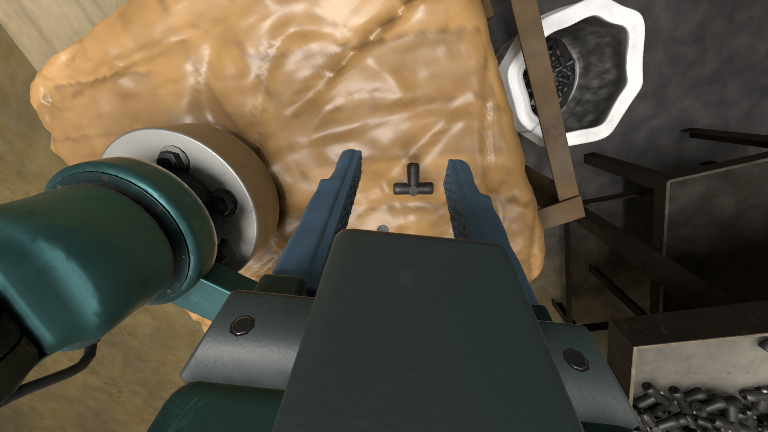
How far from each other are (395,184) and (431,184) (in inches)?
1.30

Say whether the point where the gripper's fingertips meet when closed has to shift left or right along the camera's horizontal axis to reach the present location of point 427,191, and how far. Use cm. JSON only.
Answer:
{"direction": "right", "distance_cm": 2.9}

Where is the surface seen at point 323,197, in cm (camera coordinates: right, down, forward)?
(-2.5, -0.8, 11.7)

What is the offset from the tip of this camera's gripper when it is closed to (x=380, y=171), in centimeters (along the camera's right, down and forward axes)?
(-1.5, -1.4, 10.6)

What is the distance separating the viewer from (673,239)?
51.0 cm

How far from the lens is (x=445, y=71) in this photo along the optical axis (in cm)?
23.2

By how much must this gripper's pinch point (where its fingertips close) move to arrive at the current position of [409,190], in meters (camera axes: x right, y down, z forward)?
(0.012, 0.004, 0.098)

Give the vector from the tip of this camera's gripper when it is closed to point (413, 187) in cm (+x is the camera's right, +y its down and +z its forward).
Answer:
(1.6, 0.2, 9.6)

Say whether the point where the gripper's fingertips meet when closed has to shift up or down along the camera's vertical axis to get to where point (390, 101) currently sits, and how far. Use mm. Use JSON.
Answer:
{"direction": "up", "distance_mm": 69}

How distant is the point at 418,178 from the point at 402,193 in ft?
0.07

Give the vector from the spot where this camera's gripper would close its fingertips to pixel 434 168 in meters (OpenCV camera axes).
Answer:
(0.035, -0.015, 0.095)

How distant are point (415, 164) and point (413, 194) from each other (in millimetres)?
28

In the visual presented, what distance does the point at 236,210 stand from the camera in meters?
0.24

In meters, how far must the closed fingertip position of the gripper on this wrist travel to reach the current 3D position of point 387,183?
0.12

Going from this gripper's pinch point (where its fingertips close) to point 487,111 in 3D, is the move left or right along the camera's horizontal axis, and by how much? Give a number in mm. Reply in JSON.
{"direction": "right", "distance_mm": 76}

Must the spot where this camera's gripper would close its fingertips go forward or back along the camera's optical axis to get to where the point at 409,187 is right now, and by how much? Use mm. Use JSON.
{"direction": "forward", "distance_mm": 97}

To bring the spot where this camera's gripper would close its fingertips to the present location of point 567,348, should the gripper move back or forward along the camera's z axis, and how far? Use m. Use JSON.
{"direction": "back", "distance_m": 0.107}

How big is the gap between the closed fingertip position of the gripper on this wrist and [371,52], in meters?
0.12

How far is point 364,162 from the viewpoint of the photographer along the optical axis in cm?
26.7

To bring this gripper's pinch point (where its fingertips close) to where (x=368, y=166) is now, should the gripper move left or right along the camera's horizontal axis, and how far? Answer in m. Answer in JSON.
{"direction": "left", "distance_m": 0.026}
